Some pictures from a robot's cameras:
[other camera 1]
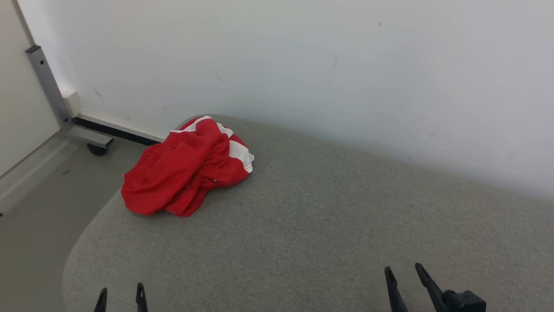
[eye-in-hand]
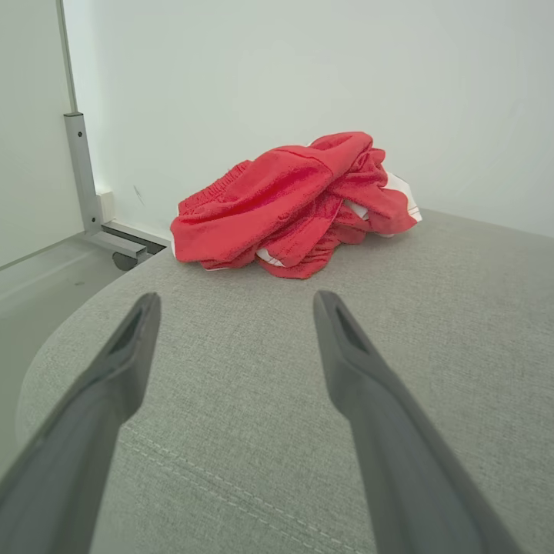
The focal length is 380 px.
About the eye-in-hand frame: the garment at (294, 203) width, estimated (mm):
122
